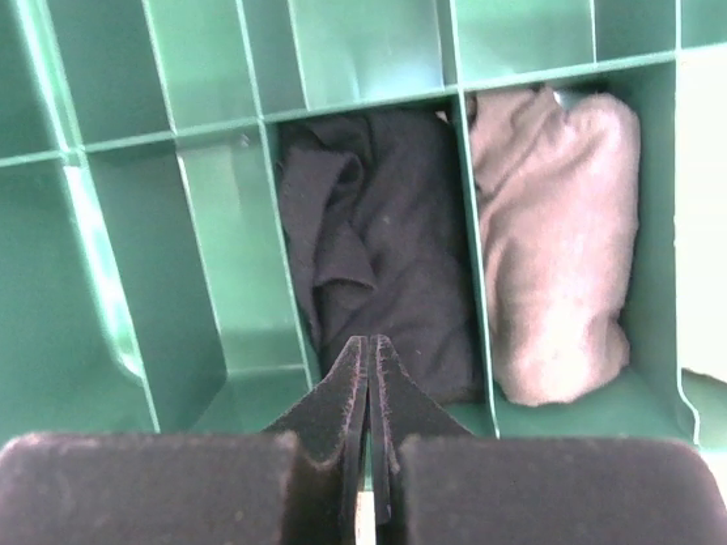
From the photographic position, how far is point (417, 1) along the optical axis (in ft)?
0.67

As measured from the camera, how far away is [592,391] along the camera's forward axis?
0.18m

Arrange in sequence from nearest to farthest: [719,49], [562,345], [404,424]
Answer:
[404,424], [719,49], [562,345]

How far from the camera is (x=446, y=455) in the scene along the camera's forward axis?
0.109ft

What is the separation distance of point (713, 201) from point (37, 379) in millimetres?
252

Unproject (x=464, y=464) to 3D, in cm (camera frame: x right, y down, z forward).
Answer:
(0.7, 1.2, 3.3)

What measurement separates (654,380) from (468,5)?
154 millimetres

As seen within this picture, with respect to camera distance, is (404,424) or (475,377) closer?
(404,424)

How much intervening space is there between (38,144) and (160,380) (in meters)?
0.11

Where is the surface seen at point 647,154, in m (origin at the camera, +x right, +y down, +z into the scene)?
(0.089, -0.037, 0.159)

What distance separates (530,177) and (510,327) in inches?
1.98

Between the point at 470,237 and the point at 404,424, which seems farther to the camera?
the point at 470,237

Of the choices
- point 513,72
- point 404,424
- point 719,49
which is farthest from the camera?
point 513,72

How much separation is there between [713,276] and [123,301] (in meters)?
0.20

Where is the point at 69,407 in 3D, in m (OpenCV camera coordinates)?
(-0.125, 0.058, 0.219)

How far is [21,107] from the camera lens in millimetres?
210

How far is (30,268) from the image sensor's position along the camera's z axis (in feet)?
0.70

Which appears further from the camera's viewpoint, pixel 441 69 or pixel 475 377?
pixel 441 69

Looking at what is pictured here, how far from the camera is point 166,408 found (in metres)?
0.19

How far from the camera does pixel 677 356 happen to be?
157mm

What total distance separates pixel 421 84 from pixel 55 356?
0.626 ft

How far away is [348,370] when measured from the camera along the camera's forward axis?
11.4cm

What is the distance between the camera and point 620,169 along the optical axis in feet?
0.53
